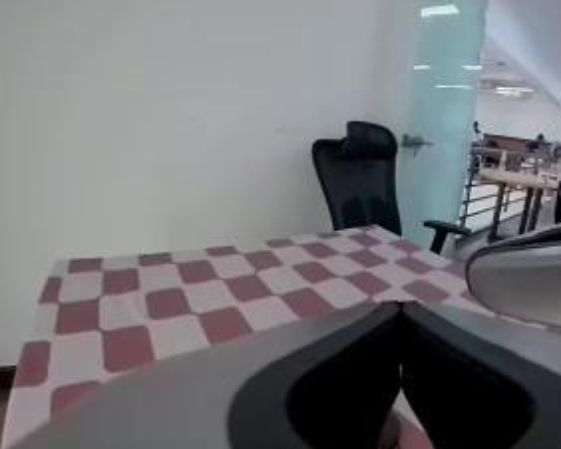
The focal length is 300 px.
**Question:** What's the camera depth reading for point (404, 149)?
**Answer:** 1.58 m

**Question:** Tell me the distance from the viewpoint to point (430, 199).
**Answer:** 1.83 m

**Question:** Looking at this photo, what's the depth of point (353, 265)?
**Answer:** 0.65 m

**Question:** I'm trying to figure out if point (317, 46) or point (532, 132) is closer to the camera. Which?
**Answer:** point (317, 46)

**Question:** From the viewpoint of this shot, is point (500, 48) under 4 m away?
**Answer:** yes

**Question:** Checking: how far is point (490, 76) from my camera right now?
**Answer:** 2.39 m

